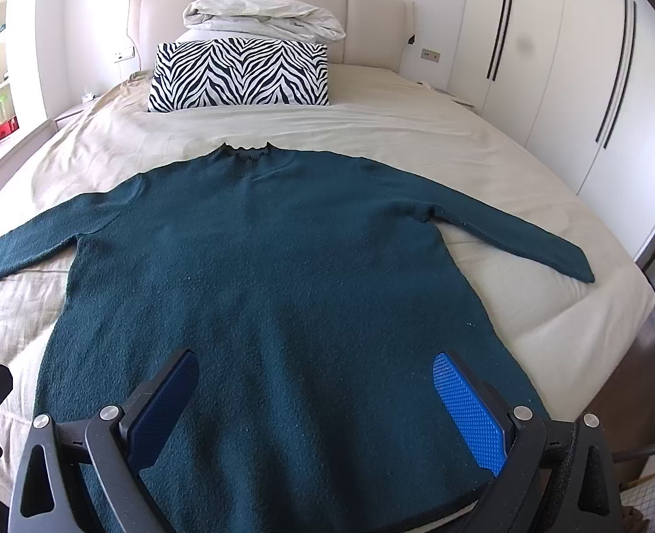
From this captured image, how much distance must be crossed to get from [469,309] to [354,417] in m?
0.17

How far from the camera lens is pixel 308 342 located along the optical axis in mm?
228

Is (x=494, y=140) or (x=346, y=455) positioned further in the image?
(x=494, y=140)

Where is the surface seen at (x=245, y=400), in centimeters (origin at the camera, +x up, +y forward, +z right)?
(-9.7, 18.3, -5.8)

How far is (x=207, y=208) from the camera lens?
343mm

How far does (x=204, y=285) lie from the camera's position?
9.95 inches

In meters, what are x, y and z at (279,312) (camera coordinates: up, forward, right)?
(-0.040, 0.245, -0.041)

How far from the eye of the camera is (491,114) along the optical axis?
161.3cm

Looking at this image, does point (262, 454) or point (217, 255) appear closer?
point (262, 454)

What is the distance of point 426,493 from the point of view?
0.14 meters

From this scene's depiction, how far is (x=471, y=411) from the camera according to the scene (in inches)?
2.89

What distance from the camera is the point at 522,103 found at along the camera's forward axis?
1.32 m

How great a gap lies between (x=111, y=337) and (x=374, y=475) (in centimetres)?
24.1

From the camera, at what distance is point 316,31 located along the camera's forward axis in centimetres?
79.8

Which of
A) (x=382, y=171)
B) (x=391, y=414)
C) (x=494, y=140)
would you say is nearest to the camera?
(x=391, y=414)

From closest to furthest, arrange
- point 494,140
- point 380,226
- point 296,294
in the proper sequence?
1. point 296,294
2. point 380,226
3. point 494,140

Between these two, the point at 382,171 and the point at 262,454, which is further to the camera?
the point at 382,171

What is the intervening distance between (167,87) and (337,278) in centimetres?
83.6

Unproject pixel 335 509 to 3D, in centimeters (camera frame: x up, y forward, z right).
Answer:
(-15.6, 13.4, 0.8)

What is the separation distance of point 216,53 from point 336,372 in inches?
37.20

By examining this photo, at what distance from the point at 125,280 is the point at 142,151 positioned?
41.9 centimetres

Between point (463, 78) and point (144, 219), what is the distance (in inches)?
95.34

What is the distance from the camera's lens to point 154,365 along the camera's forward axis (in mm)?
187
